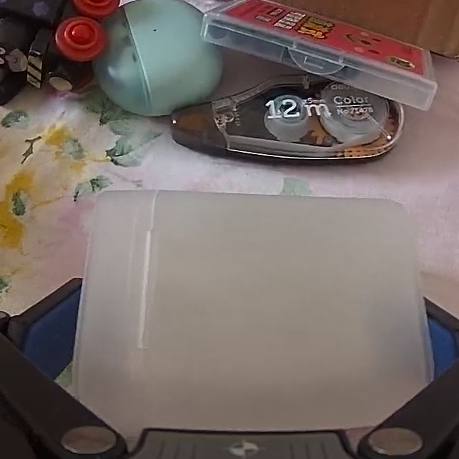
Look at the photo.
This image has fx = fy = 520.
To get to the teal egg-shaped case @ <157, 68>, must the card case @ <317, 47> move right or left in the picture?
left
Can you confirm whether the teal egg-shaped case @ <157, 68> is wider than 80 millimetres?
no
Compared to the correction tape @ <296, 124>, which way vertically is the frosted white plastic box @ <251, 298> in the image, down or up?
down
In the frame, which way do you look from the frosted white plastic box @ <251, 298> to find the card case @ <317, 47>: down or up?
up
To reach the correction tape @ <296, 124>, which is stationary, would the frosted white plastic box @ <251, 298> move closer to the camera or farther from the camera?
farther
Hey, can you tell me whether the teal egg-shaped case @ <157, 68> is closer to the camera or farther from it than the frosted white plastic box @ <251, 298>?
farther
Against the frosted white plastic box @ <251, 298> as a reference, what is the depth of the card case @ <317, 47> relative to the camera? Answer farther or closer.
farther
